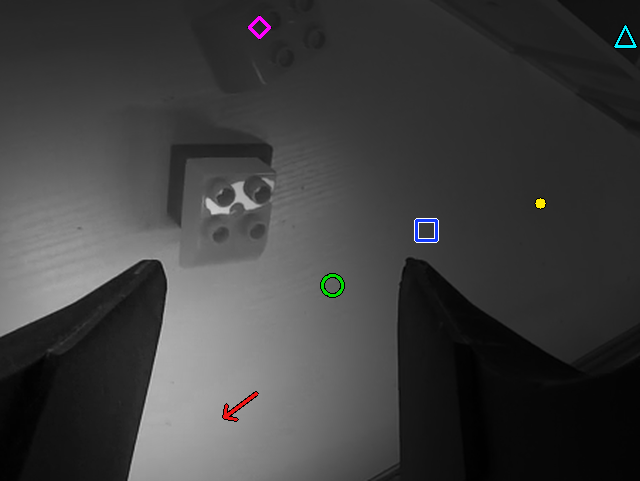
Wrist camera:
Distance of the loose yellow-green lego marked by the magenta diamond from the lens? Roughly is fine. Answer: 8 in
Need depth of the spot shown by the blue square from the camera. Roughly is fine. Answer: 14 in
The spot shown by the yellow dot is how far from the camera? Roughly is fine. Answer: 16 in
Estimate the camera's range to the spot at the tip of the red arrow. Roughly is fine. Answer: 13 in
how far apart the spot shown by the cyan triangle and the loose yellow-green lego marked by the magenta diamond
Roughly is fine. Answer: 7 in
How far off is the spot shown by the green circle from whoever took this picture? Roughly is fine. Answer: 13 in
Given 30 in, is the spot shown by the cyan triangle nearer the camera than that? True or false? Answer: true
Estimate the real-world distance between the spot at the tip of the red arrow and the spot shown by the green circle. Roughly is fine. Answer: 4 in
